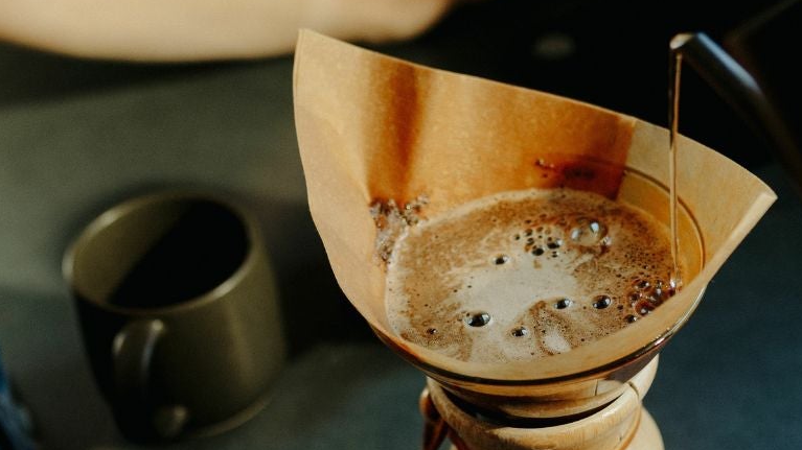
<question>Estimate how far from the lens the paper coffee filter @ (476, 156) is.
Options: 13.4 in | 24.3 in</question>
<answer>24.3 in</answer>
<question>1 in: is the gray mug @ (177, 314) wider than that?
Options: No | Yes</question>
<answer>Yes</answer>
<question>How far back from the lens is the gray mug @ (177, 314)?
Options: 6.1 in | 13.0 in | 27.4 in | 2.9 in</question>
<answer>27.4 in</answer>
